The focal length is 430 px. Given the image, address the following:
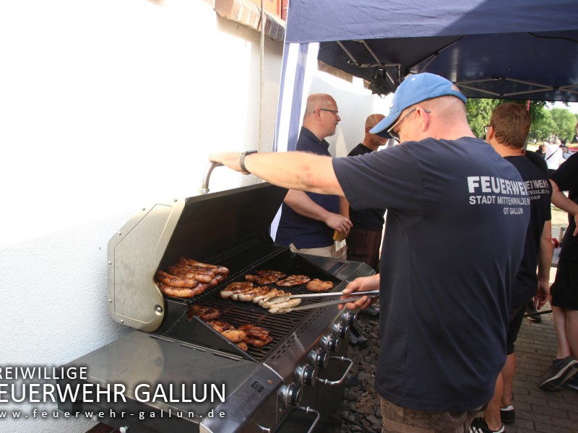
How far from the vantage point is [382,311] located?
1741 mm

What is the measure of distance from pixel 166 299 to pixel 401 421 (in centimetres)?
110

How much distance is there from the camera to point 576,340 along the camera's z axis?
3808mm

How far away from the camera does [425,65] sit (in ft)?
18.9

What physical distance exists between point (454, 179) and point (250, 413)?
3.48 ft

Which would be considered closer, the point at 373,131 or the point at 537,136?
the point at 373,131

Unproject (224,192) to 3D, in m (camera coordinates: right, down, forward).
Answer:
(-0.31, -0.12, 2.07)

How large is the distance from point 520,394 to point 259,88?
3477mm

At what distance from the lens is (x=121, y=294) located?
206 centimetres

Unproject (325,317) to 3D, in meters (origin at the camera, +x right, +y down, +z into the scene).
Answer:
(0.19, 0.54, 2.29)

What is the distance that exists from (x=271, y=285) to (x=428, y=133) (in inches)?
54.3

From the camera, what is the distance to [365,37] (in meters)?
2.86

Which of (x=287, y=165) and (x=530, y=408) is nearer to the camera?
(x=287, y=165)

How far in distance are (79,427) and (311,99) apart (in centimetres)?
287

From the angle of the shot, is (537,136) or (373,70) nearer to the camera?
(373,70)

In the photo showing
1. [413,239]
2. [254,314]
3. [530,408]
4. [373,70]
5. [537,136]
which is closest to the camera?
[413,239]

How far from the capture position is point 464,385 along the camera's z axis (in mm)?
1623

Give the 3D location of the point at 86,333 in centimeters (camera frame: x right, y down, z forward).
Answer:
(-103, 60, 222)

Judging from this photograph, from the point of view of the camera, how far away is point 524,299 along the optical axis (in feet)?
9.44

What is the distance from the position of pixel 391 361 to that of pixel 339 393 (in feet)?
3.84

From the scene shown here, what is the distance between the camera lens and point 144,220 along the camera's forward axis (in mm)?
1900

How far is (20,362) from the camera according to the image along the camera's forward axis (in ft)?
6.28

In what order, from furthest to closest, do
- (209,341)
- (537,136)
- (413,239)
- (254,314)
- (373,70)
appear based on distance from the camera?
(537,136), (373,70), (254,314), (209,341), (413,239)
